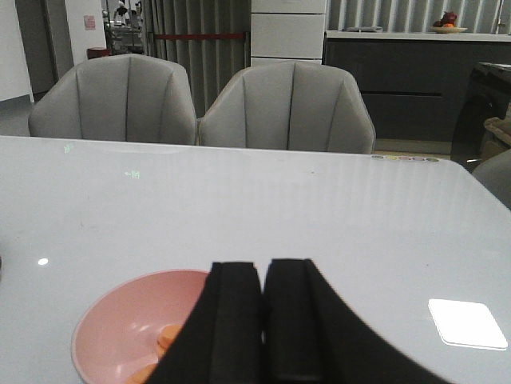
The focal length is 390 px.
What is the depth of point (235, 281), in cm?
10.0
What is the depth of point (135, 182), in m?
0.734
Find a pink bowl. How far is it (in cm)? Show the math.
Position in the image: (116, 334)
Endpoints: (119, 285), (156, 344)
Size in pixels = sqrt((156 - 119)^2 + (344 - 285)^2) = 70 px
Real size ≈ 6.6 cm
Depth = focal length * real size / size in pixels = 390 * 6.6 / 70 = 36.8 cm
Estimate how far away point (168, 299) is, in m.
0.399
